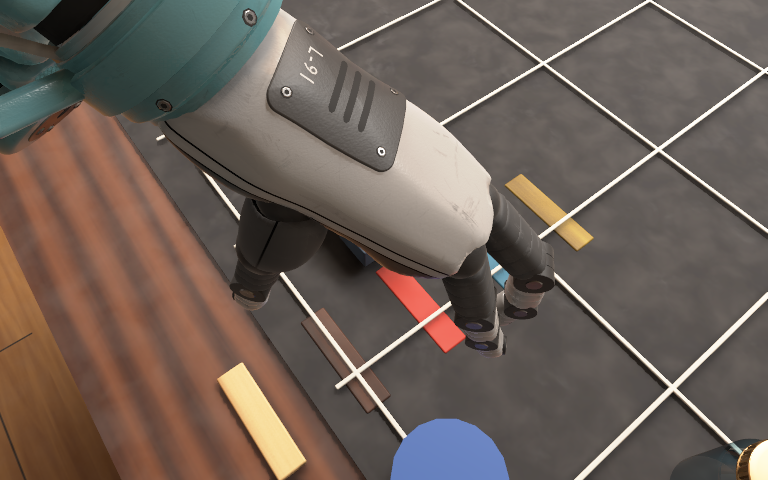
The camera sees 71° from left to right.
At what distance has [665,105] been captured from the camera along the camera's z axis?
739 millimetres

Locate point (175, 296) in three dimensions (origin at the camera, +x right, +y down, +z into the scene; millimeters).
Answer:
(-230, 62, 594)

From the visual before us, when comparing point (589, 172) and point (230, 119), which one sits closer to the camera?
point (230, 119)

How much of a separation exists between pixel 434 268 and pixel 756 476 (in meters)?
0.375

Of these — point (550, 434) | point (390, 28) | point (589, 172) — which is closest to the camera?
point (550, 434)

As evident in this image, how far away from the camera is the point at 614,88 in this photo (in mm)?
756

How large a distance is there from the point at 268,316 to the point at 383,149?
1.491 feet

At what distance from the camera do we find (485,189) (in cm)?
17.6

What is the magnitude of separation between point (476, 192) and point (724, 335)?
51.9cm

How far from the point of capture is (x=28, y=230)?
0.638 m

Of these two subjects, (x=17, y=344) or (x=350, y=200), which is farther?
(x=17, y=344)

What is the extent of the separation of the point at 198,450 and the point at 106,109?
456mm

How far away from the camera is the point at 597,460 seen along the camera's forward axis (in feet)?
1.630

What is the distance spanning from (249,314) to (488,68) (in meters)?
0.482

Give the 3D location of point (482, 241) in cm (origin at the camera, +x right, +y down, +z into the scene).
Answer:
(3.1, 0.0, 16.9)

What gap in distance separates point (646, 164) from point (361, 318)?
0.416 metres

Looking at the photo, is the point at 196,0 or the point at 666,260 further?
the point at 666,260

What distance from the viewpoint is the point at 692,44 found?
31.67 inches

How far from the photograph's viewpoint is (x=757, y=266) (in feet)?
2.000

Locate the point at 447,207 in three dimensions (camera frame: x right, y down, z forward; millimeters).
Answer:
(19, -10, 161)

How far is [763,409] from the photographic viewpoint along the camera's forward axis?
52.7 centimetres

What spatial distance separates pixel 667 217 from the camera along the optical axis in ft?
2.112

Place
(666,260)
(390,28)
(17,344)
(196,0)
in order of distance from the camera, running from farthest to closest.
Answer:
(17,344) > (390,28) > (666,260) > (196,0)
